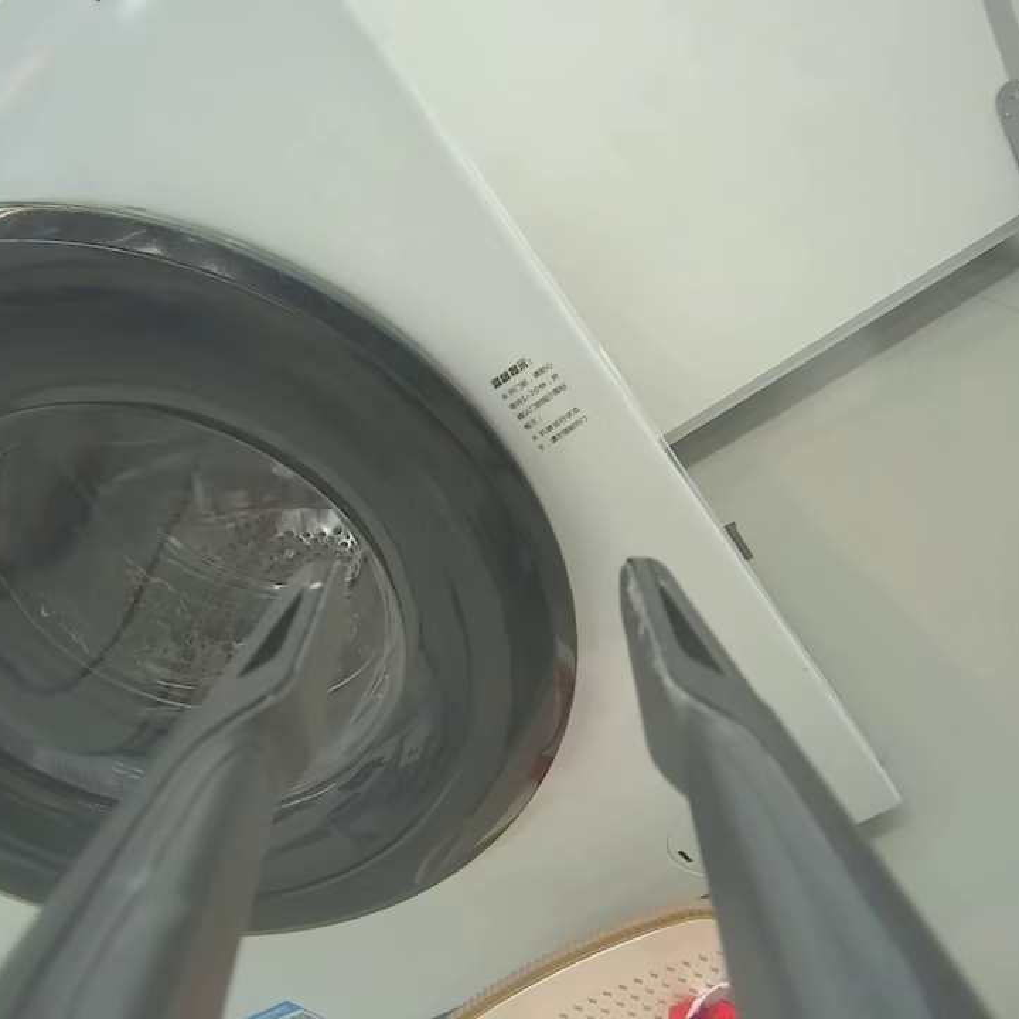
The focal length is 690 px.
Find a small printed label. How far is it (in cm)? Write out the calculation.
Position in the image: (530, 387)
Edges: (515, 364), (567, 436)
Apparent span = √((567 - 515)² + (436 - 364)²) = 89 px
Real span ≈ 4.8 cm
Distance from the camera = focal length · real span / apparent span = 690 · 4.8 / 89 = 37.2 cm
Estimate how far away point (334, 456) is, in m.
0.368
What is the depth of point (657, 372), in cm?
109.9
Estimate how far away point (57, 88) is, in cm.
29.6
